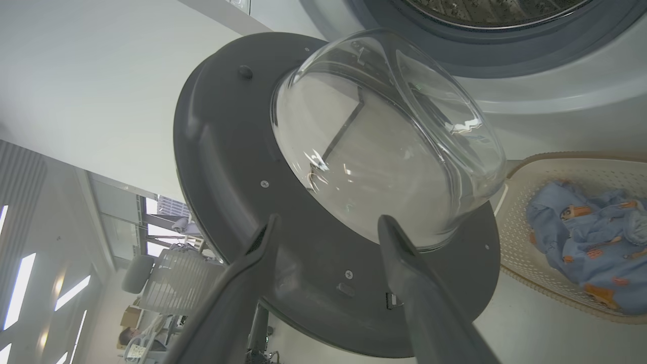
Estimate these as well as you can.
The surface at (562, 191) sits 44.9 cm from the camera.
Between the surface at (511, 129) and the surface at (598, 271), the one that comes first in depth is the surface at (598, 271).
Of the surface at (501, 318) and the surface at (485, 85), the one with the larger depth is the surface at (501, 318).
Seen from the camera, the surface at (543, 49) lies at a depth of 32.8 cm.
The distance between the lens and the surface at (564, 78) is 33.9 cm.
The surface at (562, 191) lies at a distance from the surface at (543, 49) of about 26.9 cm.
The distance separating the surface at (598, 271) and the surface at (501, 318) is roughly 24.5 cm.
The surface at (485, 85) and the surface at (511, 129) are 12.2 cm apart.
